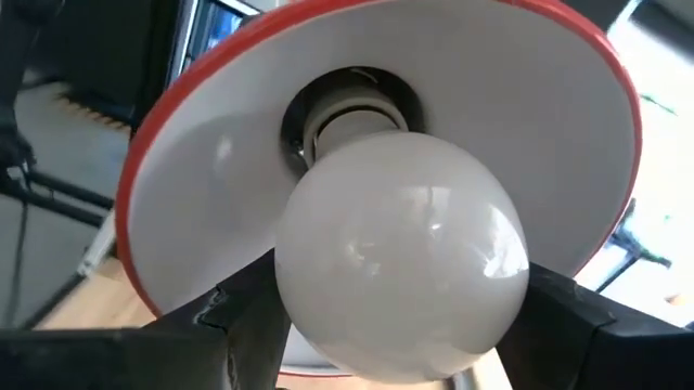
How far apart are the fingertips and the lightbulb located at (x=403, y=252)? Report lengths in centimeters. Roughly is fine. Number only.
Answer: 4
